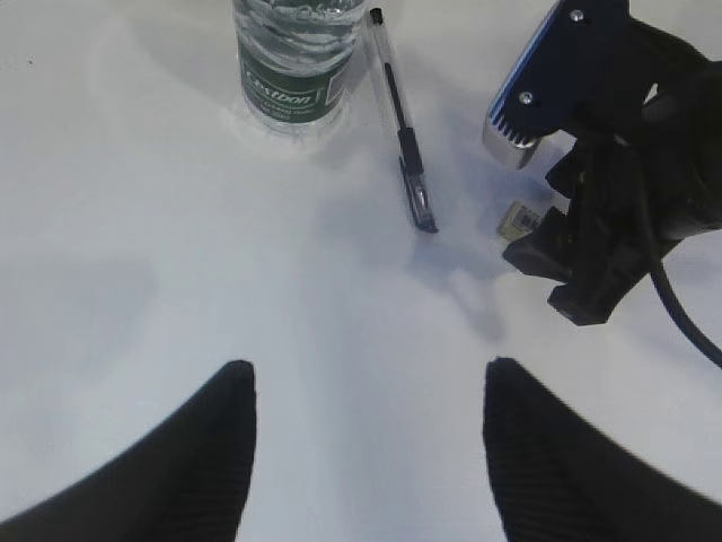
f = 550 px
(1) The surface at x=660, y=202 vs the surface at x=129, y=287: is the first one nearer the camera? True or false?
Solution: True.
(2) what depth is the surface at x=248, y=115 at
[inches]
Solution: 13.3 inches.
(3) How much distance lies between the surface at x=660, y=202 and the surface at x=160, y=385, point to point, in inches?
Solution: 10.1 inches.
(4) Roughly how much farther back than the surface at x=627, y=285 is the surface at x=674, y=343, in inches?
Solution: 4.3 inches.
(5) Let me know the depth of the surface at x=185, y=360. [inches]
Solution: 12.0 inches.
